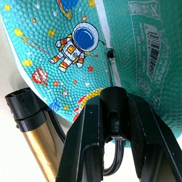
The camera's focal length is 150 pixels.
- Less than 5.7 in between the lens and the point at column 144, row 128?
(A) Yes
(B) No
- (A) Yes
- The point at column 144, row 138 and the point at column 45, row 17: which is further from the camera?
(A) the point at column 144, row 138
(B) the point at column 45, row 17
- (B) the point at column 45, row 17
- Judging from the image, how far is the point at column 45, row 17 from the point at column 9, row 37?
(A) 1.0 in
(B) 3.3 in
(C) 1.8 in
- (A) 1.0 in
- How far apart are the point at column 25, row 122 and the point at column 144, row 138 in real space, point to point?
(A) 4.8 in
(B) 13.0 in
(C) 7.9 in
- (A) 4.8 in
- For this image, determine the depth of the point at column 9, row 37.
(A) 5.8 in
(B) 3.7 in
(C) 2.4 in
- (B) 3.7 in
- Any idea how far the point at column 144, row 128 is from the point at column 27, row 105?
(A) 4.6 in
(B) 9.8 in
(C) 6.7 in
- (A) 4.6 in
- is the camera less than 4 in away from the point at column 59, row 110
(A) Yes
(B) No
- (B) No
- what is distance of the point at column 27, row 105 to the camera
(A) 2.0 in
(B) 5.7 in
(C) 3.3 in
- (B) 5.7 in
